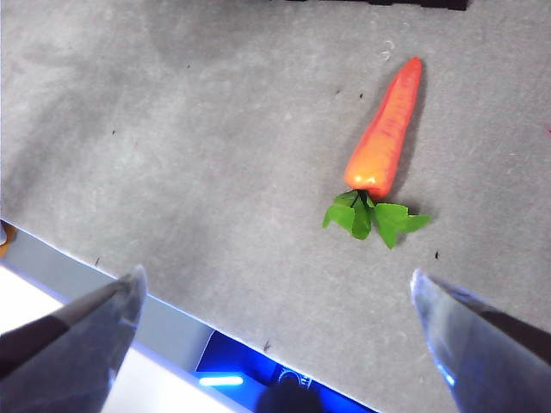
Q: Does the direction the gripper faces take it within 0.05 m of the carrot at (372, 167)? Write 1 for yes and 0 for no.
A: 0
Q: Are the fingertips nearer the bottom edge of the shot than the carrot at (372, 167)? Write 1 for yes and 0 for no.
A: 1.
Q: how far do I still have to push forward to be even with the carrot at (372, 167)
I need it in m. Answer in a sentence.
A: The carrot at (372, 167) lies ahead of the gripper tips, along the gripper axis, by 0.19 m.
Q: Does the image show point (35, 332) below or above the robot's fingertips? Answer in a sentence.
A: In the image, point (35, 332) is below the robot's fingertips.
